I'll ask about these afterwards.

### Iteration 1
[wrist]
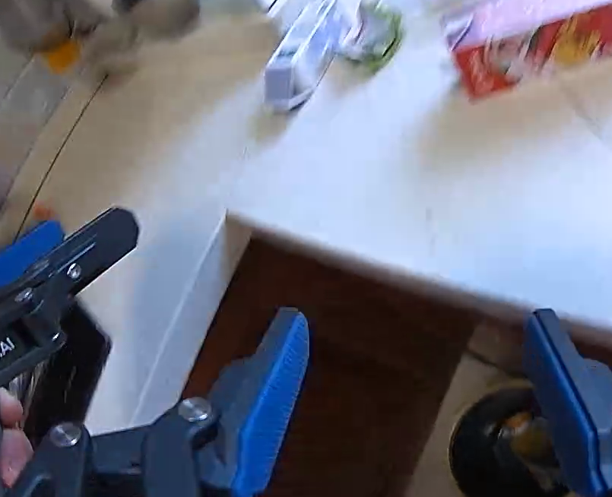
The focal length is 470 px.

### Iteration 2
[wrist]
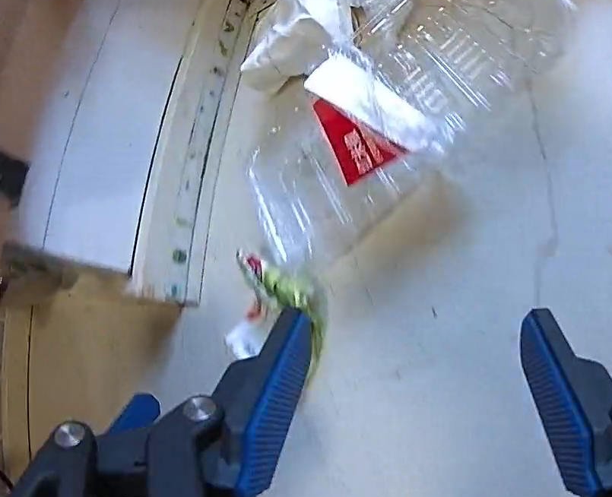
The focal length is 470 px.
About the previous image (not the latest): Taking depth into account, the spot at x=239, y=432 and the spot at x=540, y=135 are two hundred forty-five millimetres apart.
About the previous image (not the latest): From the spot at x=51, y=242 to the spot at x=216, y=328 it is two hundred millimetres.
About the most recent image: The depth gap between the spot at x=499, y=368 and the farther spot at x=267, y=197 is one hundred sixteen millimetres.
